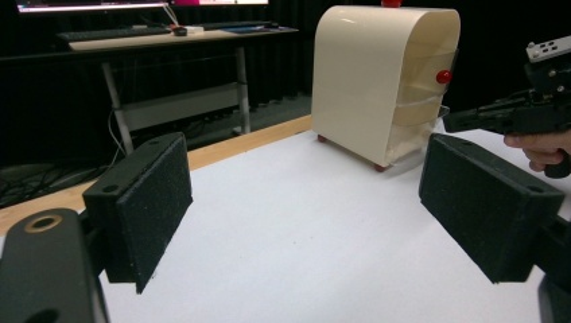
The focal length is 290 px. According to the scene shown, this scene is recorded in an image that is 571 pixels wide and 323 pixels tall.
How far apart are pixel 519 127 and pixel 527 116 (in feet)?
0.045

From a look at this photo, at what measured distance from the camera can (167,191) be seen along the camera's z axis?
0.085m

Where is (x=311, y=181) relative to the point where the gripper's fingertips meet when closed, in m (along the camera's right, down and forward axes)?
(0.027, 0.021, 0.293)

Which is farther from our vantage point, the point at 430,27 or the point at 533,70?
the point at 430,27

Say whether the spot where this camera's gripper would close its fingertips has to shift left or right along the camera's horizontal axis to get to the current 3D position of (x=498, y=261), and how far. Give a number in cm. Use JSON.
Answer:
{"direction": "right", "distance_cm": 4.4}

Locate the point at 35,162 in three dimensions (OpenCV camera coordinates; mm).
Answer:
(-1374, 6, 1600)

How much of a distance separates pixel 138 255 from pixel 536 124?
0.408 m

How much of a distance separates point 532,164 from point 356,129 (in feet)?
0.750

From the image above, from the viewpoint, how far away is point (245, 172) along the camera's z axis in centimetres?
42.5

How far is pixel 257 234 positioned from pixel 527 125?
32.5 cm

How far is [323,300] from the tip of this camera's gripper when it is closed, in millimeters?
174

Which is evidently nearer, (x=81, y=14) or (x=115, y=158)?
(x=81, y=14)

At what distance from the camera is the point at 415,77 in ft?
1.163

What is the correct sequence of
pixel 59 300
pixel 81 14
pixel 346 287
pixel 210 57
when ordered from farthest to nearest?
pixel 210 57 > pixel 81 14 > pixel 346 287 > pixel 59 300

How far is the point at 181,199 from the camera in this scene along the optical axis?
0.309ft

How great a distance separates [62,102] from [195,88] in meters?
0.821

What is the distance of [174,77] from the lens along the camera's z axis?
195.7 cm

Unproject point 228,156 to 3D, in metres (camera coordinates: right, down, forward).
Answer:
(-0.096, -0.007, 0.500)

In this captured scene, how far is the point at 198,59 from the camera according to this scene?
201.5cm

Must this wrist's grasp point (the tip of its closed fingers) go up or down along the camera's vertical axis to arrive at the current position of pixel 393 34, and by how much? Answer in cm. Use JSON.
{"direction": "up", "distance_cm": 15.6}

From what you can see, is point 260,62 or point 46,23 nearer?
point 46,23

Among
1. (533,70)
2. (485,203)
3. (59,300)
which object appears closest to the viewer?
(59,300)

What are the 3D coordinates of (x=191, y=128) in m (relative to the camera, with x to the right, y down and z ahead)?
(-0.700, -0.247, 2.213)

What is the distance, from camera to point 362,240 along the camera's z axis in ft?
1.002

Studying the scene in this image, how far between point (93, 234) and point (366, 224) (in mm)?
301

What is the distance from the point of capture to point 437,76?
1.193 feet

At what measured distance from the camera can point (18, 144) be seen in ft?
5.070
